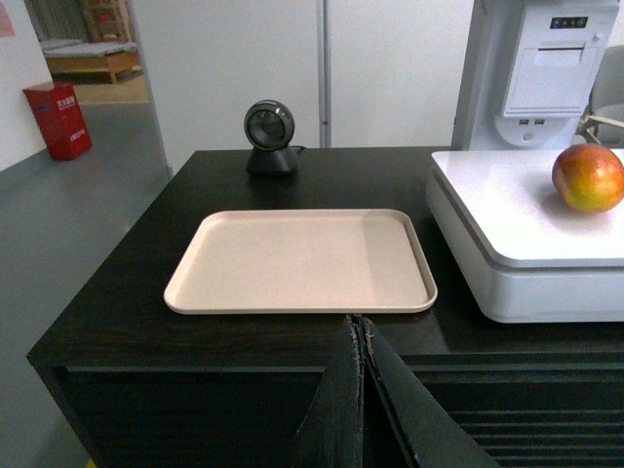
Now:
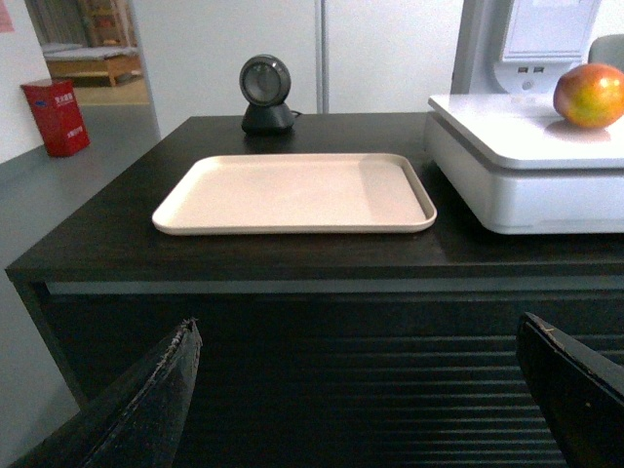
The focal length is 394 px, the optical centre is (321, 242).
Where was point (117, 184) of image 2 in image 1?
[127, 243]
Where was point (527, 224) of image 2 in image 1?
[524, 315]
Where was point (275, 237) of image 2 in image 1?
[282, 316]
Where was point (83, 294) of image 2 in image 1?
[100, 374]
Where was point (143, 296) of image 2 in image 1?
[158, 377]
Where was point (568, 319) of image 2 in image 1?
[562, 398]
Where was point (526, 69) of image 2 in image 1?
[526, 121]
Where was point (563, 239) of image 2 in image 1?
[558, 322]
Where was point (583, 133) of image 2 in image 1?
[580, 217]
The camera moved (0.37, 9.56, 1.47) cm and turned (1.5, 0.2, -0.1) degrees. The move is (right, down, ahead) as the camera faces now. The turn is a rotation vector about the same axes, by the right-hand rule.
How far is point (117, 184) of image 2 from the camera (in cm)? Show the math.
In image 1: (127, 243)
Lens distortion: small
Without the rotation = (127, 243) rotated by (-1.5, -0.2, 0.1) degrees = (125, 253)
Disparity in y = 253 - 184 = 69 px
Pixels from centre = 253 - 242 = 11 px
Depth = (focal length * move down - pixels from centre * move ahead) / disparity = (394 * 9.56 - 11 * 1.47) / 69 = (3766.64 - 16.17) / 69 = 3750.47 / 69 = 54.4 cm
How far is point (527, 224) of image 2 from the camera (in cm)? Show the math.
In image 1: (524, 315)
Lens distortion: small
Without the rotation = (524, 315) rotated by (-1.5, -0.2, 0.1) degrees = (523, 326)
Disparity in y = 326 - 224 = 102 px
Pixels from centre = 326 - 242 = 84 px
Depth = (focal length * move down - pixels from centre * move ahead) / disparity = (394 * 9.56 - 84 * 1.47) / 102 = (3766.64 - 123.48) / 102 = 3643.16 / 102 = 35.7 cm
